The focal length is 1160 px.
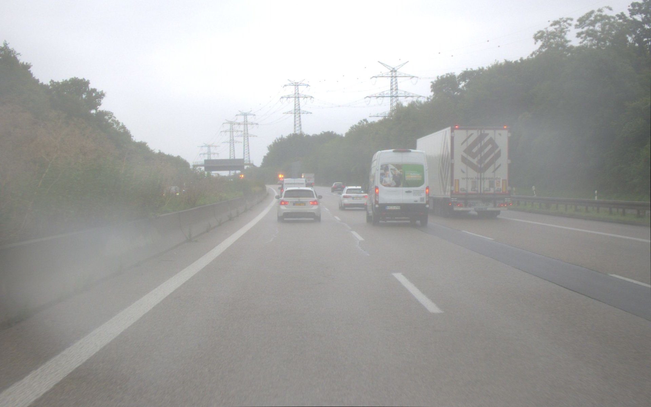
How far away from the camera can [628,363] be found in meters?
10.0

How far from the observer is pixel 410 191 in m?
40.2

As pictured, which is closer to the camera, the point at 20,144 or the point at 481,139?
the point at 20,144

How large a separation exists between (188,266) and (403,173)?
63.3 feet

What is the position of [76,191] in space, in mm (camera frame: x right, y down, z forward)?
(-3705, -119, 17414)

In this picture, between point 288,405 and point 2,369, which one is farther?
point 2,369

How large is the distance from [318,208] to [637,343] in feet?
111

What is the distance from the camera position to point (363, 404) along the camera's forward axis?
8.15 metres

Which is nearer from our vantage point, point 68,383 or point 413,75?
point 68,383

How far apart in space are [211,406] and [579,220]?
42085 mm

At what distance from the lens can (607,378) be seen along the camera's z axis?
9335 millimetres

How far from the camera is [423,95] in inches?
1930

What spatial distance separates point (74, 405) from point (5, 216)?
16.7 ft

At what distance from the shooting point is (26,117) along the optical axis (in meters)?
15.9

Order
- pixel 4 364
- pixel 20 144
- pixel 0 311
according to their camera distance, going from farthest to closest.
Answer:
pixel 20 144
pixel 0 311
pixel 4 364

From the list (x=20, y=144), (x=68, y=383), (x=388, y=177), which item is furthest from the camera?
(x=388, y=177)

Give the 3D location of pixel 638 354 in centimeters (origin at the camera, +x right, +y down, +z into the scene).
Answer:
(286, 140, 1054)

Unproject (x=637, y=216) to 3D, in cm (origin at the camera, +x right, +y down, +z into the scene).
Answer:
(1220, 68, 4509)

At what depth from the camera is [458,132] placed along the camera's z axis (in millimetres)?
49027

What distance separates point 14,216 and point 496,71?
37.8m

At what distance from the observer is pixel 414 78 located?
4902 centimetres

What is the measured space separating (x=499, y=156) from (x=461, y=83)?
11.2ft

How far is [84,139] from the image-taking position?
66.4 feet
